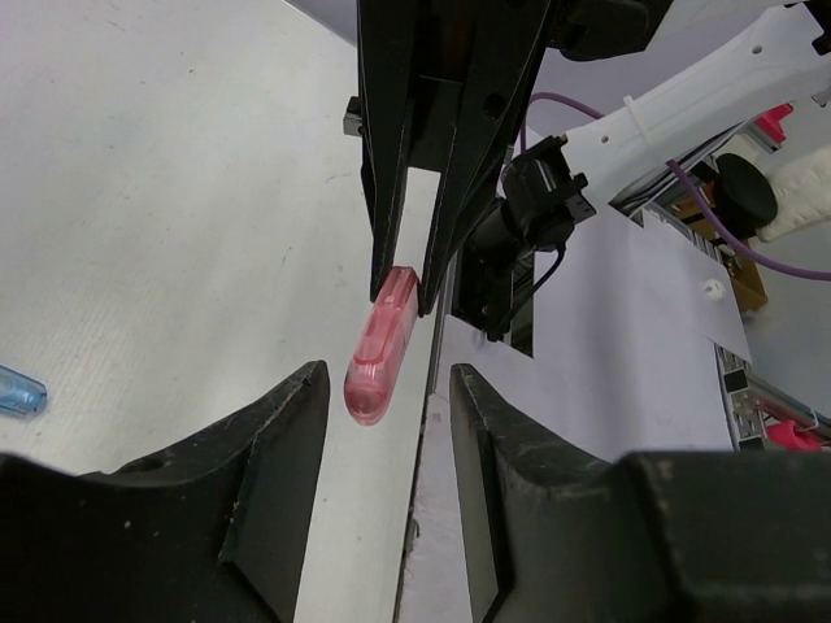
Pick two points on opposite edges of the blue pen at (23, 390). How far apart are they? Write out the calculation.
True size ≈ 2.3 cm
Edges: (23, 375), (23, 415)
Size in the image = 415 - 375 = 40 px
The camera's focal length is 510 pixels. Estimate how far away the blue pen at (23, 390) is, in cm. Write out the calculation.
Distance = focal length * true size / size in the image = 510 * 2.3 / 40 = 29.3 cm
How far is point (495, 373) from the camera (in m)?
0.52
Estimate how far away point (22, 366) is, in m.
0.31
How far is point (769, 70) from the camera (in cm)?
37.7
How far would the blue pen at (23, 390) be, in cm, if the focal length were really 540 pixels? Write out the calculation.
Distance = focal length * true size / size in the image = 540 * 2.3 / 40 = 31.1 cm
